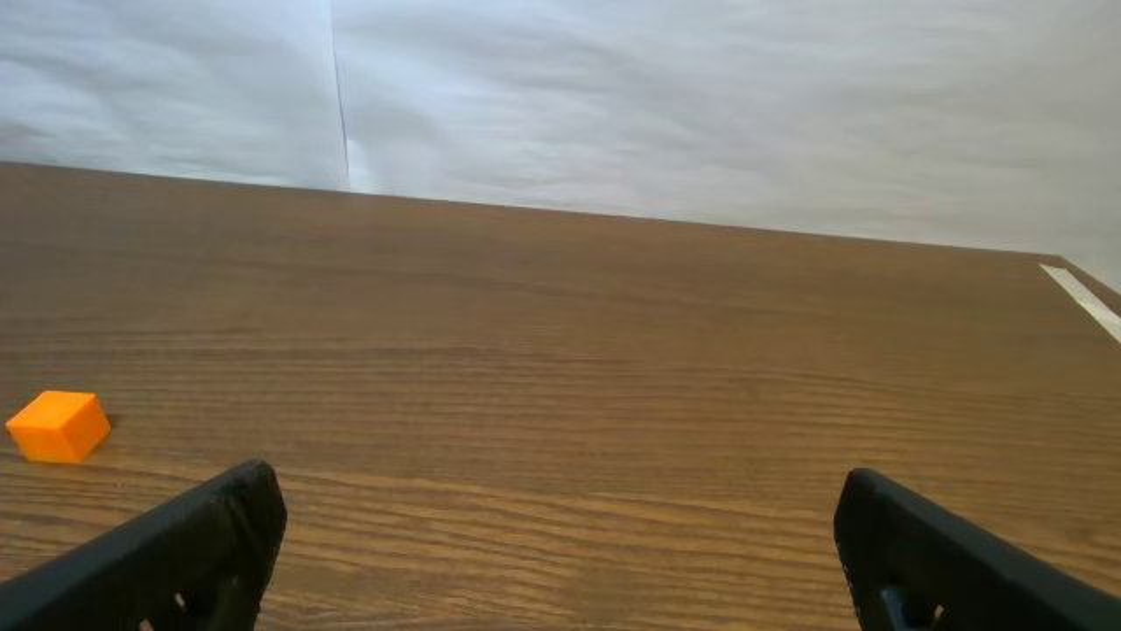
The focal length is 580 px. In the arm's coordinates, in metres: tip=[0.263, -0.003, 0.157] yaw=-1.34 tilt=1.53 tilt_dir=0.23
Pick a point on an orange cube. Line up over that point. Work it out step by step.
Orange cube: pixel (56, 426)
Spot straight below the gripper: below the picture
Offset right in the picture ≈ -0.245 m
Offset up in the picture ≈ 0.142 m
Picture right, in the arm's axes = (cos(yaw), sin(yaw)) = (cos(-1.34), sin(-1.34)) = (0.229, -0.973)
Picture up, in the arm's axes = (-sin(yaw), cos(yaw)) = (0.973, 0.229)
Move = offset right × picture right + offset up × picture up = -0.245 × (0.229, -0.973) + 0.142 × (0.973, 0.229) = (0.082, 0.271) m
Target = tip + move = (0.263, -0.003) + (0.082, 0.271) = (0.345, 0.268) m
Length of the move = √(0.082² + 0.271²) = 0.283 m
Lined up before moving (within 0.02 m)? 0.283 ≥ 0.02, so no
